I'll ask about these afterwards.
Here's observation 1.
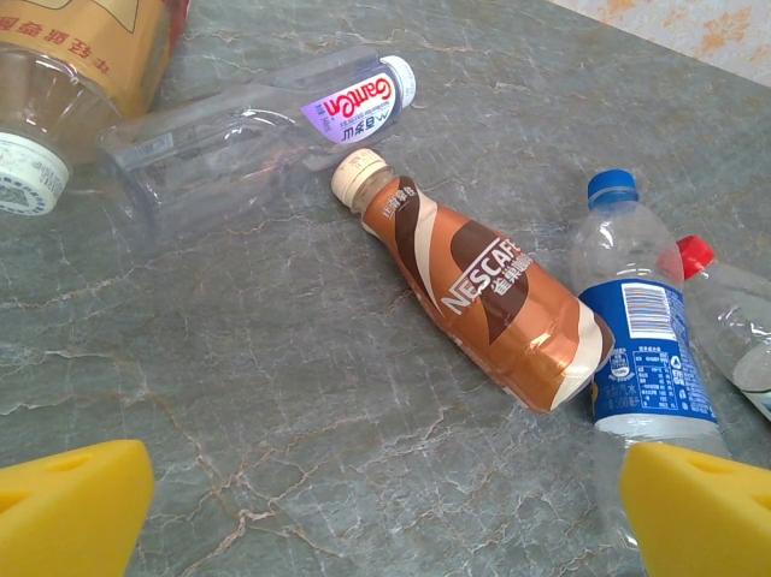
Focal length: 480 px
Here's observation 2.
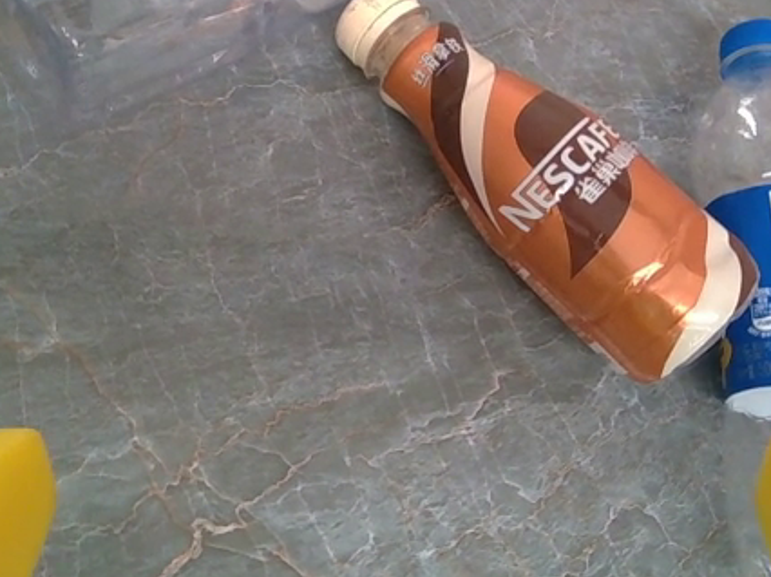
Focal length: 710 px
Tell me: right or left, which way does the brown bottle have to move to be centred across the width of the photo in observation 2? left
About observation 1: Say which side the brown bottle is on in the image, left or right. right
